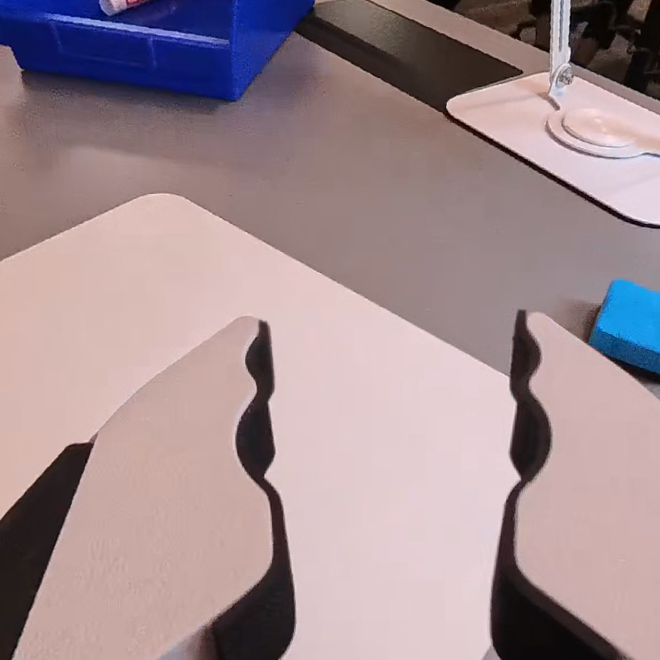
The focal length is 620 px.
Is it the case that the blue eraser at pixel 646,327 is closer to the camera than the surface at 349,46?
Yes
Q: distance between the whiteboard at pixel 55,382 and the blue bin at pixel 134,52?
311 mm
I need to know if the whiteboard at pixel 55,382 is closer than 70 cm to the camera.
Yes
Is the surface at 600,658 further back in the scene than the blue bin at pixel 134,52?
No
